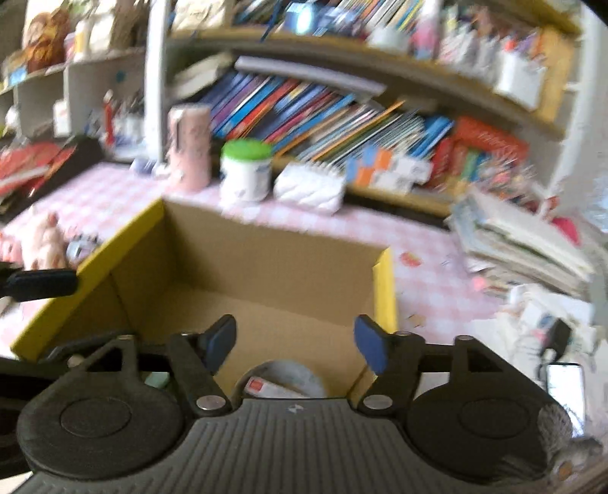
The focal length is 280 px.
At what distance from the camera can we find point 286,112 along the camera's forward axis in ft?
1.923

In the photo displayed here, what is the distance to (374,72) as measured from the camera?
540 mm

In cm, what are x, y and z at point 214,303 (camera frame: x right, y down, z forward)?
(-9.5, 6.1, 33.1)

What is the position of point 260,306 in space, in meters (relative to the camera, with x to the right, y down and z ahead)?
(-0.039, 0.065, 0.339)

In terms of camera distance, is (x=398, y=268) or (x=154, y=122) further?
(x=154, y=122)

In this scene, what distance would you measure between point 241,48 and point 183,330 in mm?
608

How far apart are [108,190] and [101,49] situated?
1.117ft

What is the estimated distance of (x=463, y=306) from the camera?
0.385 meters

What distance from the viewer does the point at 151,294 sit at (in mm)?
301

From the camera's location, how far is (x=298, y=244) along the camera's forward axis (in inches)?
10.96

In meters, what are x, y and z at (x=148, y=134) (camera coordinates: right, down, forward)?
(-0.342, -0.279, 0.566)

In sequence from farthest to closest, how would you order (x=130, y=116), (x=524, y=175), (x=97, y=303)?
(x=130, y=116)
(x=524, y=175)
(x=97, y=303)

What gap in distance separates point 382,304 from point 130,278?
239 millimetres

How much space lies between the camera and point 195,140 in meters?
0.492

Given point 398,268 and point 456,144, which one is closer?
point 398,268

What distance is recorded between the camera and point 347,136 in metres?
0.589

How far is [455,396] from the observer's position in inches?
2.05

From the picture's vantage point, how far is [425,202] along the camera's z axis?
58.3 centimetres

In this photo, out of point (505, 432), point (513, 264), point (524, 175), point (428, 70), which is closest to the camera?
point (505, 432)

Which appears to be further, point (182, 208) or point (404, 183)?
point (404, 183)

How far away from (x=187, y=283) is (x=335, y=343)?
19.5 cm

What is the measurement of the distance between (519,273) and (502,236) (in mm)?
82

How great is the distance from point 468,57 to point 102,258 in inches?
25.25
